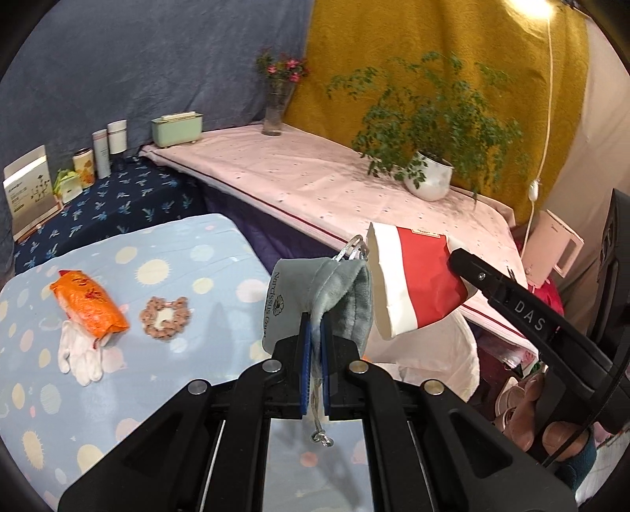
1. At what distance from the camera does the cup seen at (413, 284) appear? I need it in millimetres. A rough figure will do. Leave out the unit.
161
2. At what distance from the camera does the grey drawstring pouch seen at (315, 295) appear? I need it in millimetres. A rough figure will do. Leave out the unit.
128
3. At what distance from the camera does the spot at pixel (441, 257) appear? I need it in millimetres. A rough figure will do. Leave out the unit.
172
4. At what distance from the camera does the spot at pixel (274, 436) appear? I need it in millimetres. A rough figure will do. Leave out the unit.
205
